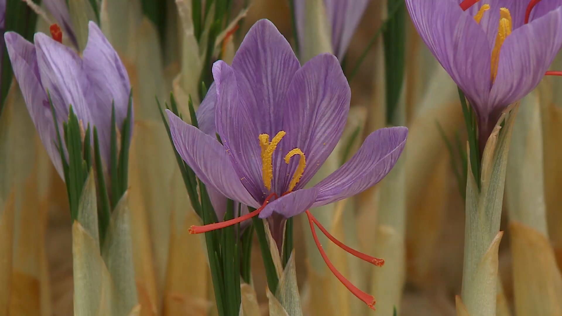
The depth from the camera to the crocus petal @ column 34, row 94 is 15.8 centimetres.
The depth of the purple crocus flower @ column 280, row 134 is 13.4 centimetres.
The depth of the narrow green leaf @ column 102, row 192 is 16.1 centimetres.
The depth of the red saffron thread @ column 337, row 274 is 14.1 centimetres.
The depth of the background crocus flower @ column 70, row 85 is 15.4 centimetres.
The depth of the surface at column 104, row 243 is 16.4 centimetres.
